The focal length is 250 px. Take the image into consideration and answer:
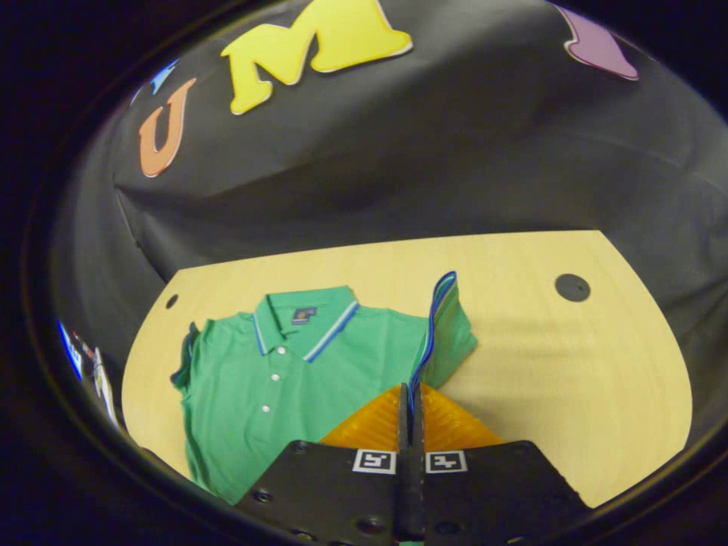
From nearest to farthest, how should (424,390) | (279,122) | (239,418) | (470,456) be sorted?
(470,456) → (424,390) → (239,418) → (279,122)

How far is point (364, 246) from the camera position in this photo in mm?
434

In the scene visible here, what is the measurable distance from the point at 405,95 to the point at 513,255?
0.31 meters

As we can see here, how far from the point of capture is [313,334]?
11.30 inches

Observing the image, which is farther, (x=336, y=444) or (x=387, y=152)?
(x=387, y=152)

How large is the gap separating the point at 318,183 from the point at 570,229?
1.521 ft

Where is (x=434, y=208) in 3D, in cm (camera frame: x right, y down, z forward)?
(11.4, -12.4, 37.8)

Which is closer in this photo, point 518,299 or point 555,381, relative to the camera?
point 555,381

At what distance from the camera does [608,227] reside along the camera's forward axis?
0.876 feet

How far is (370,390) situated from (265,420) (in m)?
0.14

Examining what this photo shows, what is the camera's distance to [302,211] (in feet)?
1.47

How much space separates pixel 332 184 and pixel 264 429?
413mm

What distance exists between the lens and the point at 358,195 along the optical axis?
1.291 ft

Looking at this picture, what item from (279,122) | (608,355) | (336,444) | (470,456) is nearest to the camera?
(470,456)

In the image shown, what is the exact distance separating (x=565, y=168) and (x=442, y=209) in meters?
0.23

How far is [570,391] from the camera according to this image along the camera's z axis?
5.68 inches

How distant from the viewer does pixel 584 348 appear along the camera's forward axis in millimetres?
170

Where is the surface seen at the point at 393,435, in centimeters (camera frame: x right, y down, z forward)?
(0.8, 7.6, 7.9)

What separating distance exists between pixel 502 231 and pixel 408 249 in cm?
17.5

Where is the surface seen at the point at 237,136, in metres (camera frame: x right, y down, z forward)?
(-0.251, -0.279, 0.331)

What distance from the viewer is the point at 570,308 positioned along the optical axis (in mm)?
214

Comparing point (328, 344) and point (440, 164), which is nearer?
point (328, 344)

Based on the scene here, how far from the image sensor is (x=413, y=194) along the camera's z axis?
0.37 m
